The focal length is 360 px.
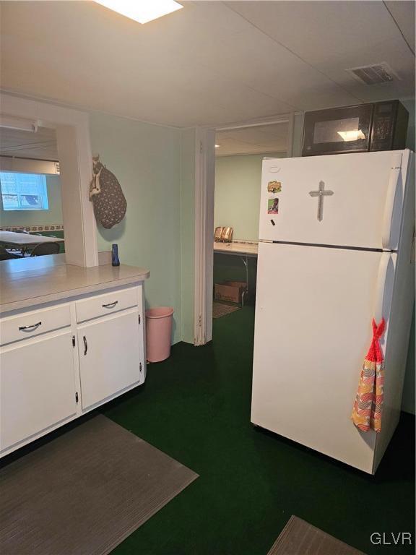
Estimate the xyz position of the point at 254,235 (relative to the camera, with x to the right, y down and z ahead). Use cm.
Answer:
(71, -63, 542)

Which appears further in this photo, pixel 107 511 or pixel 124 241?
pixel 124 241

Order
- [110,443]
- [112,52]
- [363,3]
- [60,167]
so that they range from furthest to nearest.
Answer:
[60,167] > [110,443] > [112,52] > [363,3]

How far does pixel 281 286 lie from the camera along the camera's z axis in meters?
2.07

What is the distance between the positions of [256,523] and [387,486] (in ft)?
2.51

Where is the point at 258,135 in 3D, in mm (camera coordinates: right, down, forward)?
(516, -1438, 3600)

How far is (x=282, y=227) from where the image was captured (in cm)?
201

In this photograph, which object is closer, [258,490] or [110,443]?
[258,490]

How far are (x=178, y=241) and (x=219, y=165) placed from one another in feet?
8.40

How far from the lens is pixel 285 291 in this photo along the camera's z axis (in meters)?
2.06

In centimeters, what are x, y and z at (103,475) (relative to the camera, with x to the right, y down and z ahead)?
(-58, 109, 196)

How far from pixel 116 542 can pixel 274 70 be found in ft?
7.62

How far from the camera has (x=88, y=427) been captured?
236 cm

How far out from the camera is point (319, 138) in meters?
2.01

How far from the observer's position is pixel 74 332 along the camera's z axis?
220cm

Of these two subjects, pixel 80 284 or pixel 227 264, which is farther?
pixel 227 264

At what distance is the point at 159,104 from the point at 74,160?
2.38 feet

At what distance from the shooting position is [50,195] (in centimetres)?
761

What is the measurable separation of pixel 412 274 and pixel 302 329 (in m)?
0.71

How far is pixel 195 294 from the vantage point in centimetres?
352

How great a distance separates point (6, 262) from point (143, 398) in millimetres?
1534

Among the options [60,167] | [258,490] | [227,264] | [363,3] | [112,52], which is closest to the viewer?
[363,3]

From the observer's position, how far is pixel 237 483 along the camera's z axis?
1.92 metres
